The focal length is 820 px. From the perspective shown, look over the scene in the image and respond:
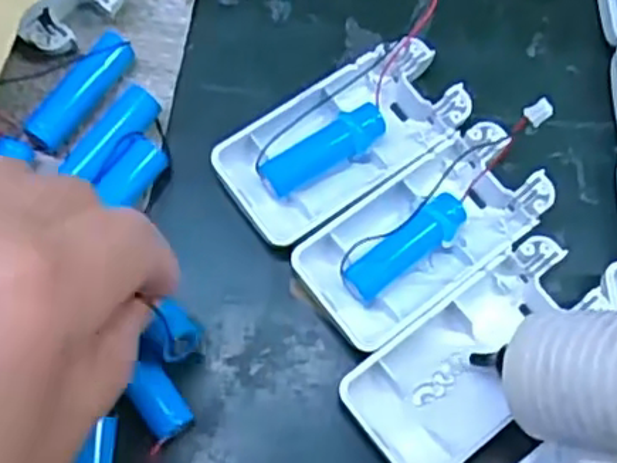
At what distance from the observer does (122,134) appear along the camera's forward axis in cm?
29.6

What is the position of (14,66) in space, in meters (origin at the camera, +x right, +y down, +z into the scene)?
(-0.108, -0.061, 0.309)

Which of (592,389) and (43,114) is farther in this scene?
(43,114)

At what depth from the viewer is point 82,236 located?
194mm

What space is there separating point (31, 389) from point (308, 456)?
122mm

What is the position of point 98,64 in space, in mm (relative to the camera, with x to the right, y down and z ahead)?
(-77, -61, 305)

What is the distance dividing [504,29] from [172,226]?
6.09 inches

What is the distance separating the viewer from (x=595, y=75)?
323mm

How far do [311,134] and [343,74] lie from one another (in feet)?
0.090

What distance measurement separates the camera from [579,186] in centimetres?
31.1

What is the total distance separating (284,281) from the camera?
29.4 centimetres

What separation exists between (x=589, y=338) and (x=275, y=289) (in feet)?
0.372

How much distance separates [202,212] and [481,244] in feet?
0.335

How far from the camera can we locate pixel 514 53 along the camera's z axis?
0.327 metres

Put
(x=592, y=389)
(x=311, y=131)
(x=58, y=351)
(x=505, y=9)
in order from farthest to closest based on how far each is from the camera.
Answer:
(x=505, y=9)
(x=311, y=131)
(x=592, y=389)
(x=58, y=351)

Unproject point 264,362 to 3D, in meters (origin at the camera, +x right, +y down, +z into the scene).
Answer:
(-0.015, 0.045, 0.285)

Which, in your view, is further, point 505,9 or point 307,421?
point 505,9

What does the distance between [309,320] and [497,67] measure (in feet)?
0.415

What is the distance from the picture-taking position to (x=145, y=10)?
325mm

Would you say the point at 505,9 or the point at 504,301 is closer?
the point at 504,301

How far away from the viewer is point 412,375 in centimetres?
28.2

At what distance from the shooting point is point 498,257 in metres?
0.288

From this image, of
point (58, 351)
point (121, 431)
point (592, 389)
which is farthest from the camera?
point (121, 431)
